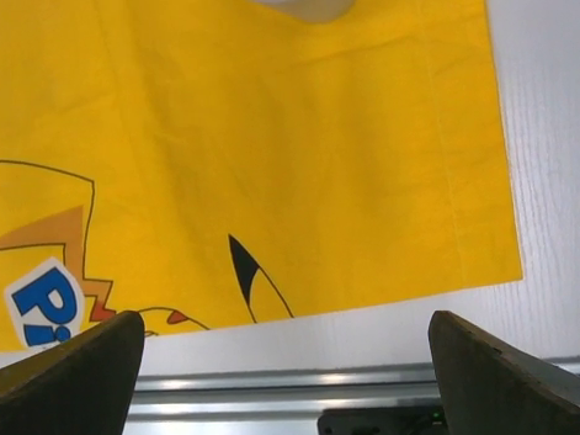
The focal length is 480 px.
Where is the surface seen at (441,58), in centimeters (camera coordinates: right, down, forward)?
(10.5, -11.0, 34.0)

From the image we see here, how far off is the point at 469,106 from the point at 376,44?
0.258ft

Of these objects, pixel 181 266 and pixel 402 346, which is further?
pixel 181 266

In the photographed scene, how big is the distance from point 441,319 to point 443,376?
0.02 meters

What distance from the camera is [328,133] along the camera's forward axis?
36.5 cm

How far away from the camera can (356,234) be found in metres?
0.38

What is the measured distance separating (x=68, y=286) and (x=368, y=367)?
281mm

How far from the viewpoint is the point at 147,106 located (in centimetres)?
39.2

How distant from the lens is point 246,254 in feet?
1.30

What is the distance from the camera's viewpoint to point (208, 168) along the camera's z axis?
1.282 feet

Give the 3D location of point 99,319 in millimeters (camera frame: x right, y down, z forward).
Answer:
(-175, 94, 439)

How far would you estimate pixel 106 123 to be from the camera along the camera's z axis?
402 mm

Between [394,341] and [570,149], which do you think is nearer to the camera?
[570,149]

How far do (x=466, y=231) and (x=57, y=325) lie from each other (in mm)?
376

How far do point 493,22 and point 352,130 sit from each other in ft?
0.38

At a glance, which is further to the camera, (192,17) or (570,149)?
(192,17)

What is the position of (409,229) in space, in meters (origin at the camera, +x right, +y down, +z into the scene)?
(0.091, 0.010, 0.366)

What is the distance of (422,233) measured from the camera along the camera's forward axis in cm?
36.4

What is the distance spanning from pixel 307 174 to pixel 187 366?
0.681 feet

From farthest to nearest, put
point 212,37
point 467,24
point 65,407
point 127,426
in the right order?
point 127,426 > point 212,37 > point 467,24 > point 65,407

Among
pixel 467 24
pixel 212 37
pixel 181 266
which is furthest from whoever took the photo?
pixel 181 266

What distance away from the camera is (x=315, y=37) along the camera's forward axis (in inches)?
13.98

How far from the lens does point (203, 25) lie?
1.215 feet
